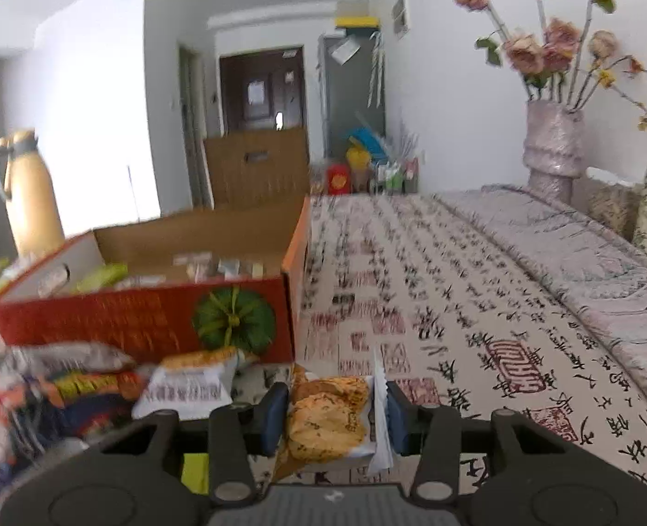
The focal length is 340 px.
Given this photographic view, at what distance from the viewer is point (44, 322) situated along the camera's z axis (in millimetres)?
218

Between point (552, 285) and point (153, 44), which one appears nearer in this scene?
point (552, 285)

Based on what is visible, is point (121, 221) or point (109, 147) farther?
point (121, 221)

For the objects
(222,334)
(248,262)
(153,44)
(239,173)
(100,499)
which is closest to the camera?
(100,499)

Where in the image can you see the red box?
(149,317)

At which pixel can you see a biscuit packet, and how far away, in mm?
[329, 419], 111 mm

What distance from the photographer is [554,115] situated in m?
0.489

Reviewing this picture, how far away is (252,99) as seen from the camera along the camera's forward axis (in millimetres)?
4308

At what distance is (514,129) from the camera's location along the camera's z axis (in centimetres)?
87.1

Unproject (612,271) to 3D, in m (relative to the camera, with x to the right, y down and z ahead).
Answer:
(0.358, -0.004, 0.315)

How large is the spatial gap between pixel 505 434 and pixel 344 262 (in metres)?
0.330

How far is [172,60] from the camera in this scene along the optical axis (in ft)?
8.988

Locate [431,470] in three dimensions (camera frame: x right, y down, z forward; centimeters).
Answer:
(2.2, 4.1, 5.7)

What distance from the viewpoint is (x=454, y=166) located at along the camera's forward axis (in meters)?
1.406

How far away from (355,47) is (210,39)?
2416 mm

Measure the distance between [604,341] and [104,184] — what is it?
3.262 metres

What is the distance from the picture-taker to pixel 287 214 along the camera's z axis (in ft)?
1.350

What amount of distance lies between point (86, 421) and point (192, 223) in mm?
316

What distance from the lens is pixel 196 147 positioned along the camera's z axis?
11.917 feet
